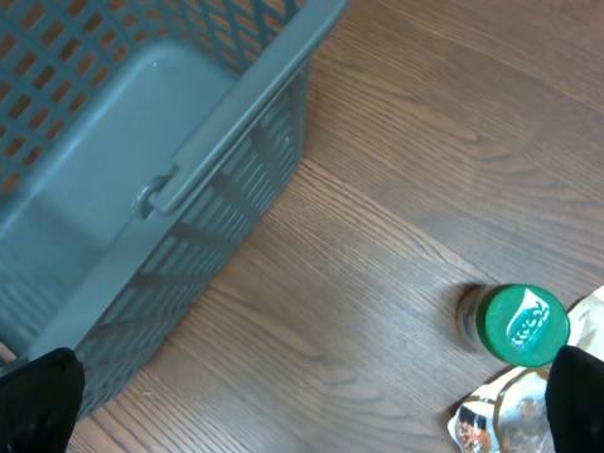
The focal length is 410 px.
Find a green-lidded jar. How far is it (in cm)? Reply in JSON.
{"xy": [511, 316], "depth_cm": 32.3}
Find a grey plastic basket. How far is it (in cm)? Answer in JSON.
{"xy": [102, 119], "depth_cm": 44.5}
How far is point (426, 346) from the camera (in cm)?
40.8
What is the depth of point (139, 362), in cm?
38.6
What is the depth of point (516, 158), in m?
0.43
